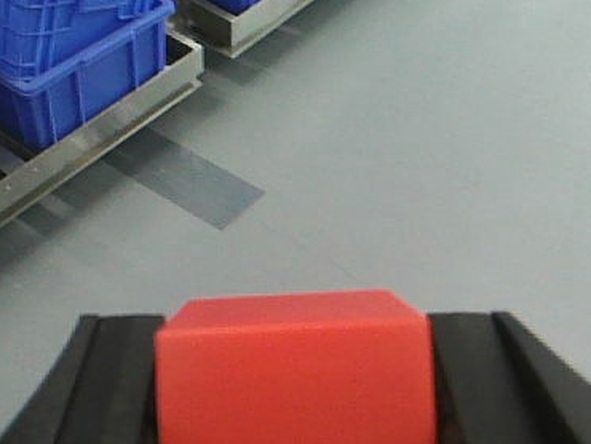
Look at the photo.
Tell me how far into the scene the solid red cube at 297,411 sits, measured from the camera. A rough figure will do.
Roughly 0.10 m.
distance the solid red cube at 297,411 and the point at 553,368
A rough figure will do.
Roughly 0.03 m.
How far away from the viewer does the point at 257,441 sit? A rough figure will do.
Roughly 0.10 m.
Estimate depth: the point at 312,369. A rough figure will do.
Roughly 0.10 m.
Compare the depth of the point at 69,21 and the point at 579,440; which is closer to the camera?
The point at 579,440.
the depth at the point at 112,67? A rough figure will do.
Roughly 1.37 m.
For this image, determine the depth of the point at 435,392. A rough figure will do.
Roughly 0.10 m.
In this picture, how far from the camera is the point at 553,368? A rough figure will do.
Roughly 0.10 m.
